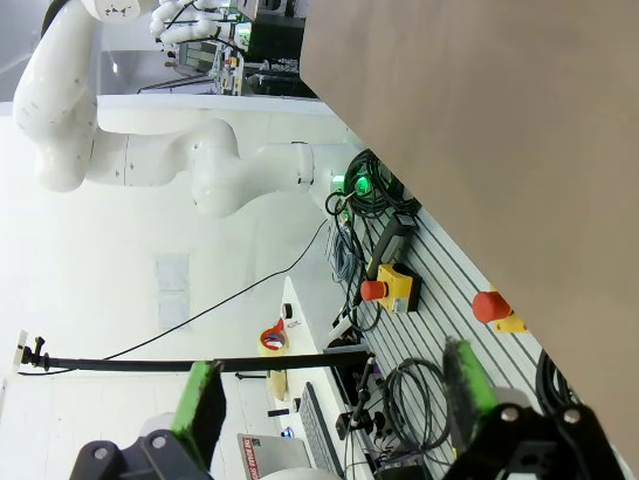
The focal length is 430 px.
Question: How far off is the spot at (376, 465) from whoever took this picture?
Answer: approx. 81.2 cm

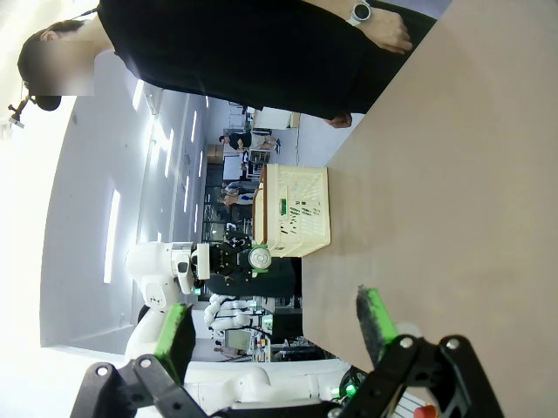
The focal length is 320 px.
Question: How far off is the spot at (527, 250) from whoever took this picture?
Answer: approx. 24.2 cm

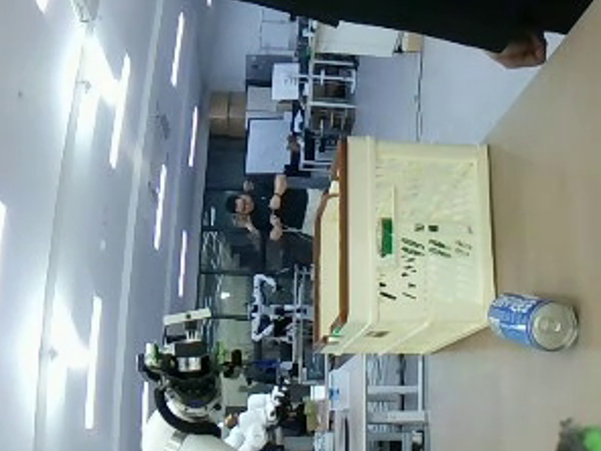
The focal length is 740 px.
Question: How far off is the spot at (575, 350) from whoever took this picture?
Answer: approx. 63.8 cm

